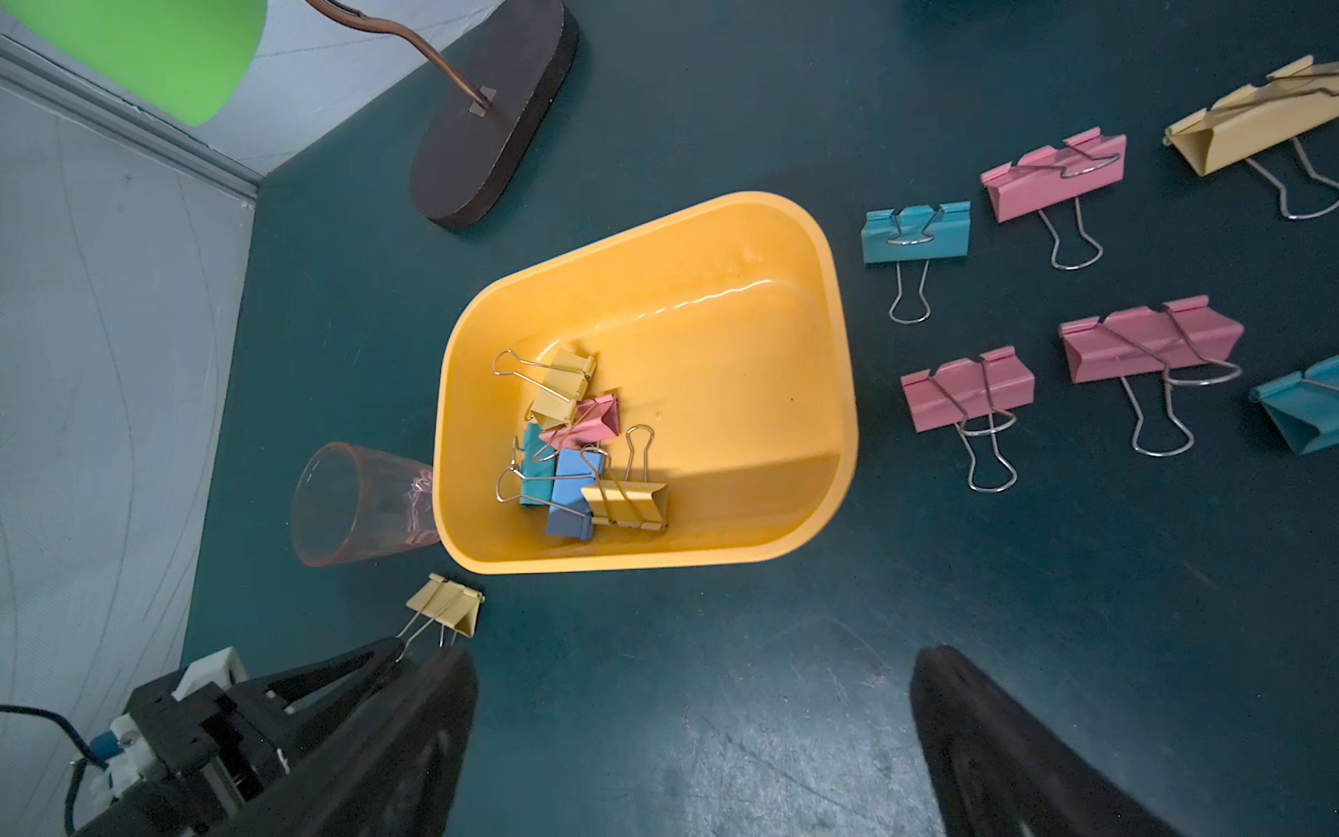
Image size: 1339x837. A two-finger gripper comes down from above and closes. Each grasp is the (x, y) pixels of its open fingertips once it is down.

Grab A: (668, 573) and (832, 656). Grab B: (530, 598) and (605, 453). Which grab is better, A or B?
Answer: B

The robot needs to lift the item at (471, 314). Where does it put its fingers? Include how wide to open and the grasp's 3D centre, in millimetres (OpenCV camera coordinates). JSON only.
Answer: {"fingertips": [[634, 455], [636, 589]], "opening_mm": 66, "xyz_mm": [-25, 56, 254]}

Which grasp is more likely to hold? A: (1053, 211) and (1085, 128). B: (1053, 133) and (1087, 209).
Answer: B

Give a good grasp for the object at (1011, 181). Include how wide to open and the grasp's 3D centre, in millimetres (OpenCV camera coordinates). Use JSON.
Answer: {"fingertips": [[973, 206], [1137, 158]], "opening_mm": 68, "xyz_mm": [183, -104, 233]}

